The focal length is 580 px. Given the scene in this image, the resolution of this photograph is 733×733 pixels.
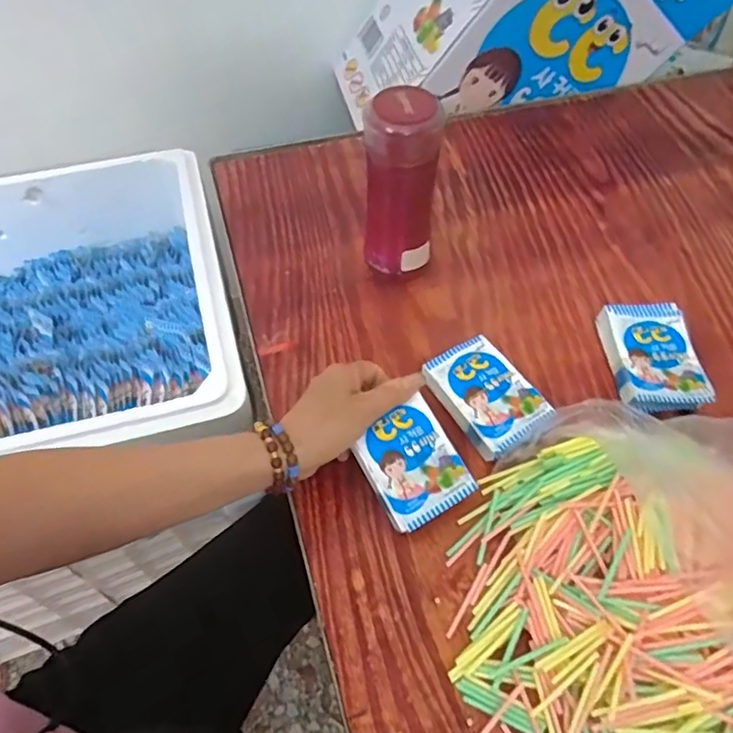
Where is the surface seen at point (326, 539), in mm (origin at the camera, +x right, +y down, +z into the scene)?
(-32, 139, 467)

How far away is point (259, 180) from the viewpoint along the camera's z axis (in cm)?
71.6

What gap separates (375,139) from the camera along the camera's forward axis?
1.614 feet

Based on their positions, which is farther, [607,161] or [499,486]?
[607,161]

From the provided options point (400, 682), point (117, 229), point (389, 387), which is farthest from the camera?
point (117, 229)

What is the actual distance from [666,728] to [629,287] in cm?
41.4

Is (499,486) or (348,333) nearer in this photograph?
(499,486)

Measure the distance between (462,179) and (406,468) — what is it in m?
0.415

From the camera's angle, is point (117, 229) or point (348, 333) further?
point (117, 229)

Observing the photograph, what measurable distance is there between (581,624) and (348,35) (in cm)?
91.2

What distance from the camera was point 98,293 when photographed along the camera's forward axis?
0.755 meters

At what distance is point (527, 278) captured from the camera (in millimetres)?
620

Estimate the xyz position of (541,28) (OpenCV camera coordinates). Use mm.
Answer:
(222, -428, 735)

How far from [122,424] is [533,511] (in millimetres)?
351

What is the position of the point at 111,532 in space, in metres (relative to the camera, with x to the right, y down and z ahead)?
(-0.167, 0.108, 0.381)

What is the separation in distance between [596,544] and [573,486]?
46 millimetres

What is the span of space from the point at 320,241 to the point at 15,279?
1.496 feet

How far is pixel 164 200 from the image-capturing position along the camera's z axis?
0.777m

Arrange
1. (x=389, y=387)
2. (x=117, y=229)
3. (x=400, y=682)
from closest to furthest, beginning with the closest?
(x=400, y=682) → (x=389, y=387) → (x=117, y=229)

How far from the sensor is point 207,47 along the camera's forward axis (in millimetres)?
864

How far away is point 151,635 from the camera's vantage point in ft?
1.876

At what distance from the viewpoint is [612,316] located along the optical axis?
56.1 cm

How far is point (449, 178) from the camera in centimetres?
71.4
